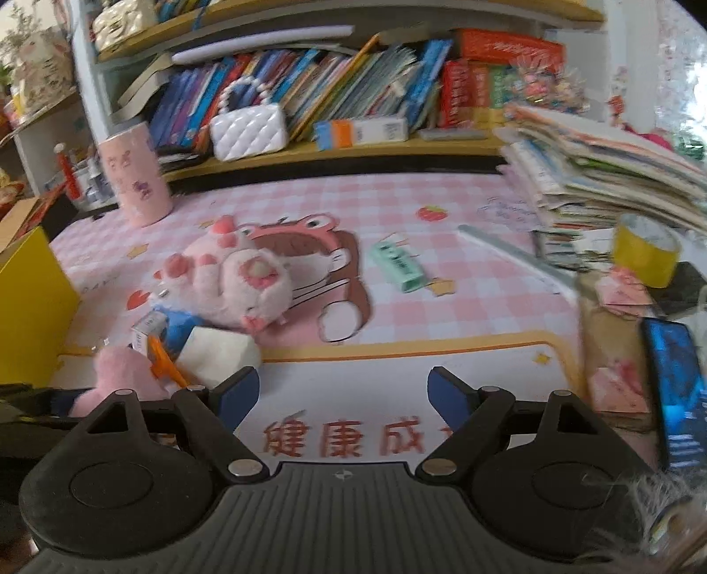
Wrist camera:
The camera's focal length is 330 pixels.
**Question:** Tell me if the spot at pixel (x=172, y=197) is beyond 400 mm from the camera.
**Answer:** yes

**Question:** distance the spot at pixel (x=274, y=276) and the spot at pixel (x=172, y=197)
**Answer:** 445 mm

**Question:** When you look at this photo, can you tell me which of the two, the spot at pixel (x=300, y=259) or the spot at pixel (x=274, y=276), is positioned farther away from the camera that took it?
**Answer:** the spot at pixel (x=300, y=259)

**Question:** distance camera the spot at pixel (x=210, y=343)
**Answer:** 220 mm

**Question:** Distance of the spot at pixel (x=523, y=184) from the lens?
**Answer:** 401 mm

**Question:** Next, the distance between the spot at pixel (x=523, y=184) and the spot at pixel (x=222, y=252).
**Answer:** 405 mm

